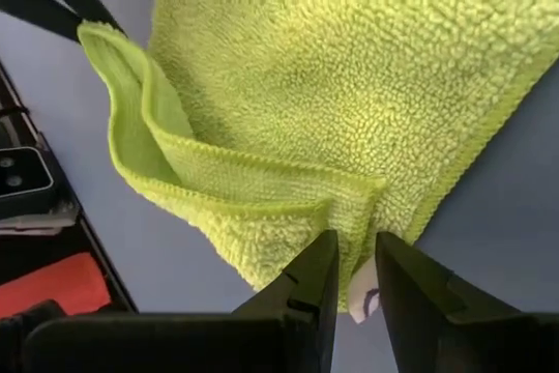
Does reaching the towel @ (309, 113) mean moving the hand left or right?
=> Left.
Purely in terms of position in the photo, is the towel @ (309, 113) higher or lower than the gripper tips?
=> Higher.
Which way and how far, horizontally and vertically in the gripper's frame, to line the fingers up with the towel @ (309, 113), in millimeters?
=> Left by 16 mm, up by 38 mm.
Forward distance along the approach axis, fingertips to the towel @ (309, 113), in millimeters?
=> 28 mm.
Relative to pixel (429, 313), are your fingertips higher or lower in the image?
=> Higher.
